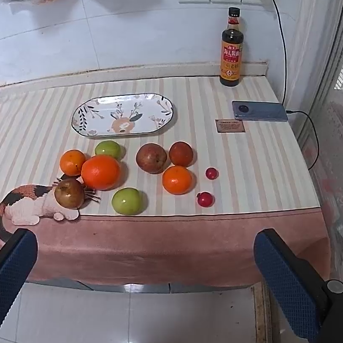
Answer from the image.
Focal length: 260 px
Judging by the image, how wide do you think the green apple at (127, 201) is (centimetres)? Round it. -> 6
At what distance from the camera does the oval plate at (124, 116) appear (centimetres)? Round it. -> 71
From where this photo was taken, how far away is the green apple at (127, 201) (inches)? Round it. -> 20
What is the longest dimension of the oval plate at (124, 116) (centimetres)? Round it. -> 29
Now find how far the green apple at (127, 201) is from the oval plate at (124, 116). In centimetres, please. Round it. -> 29
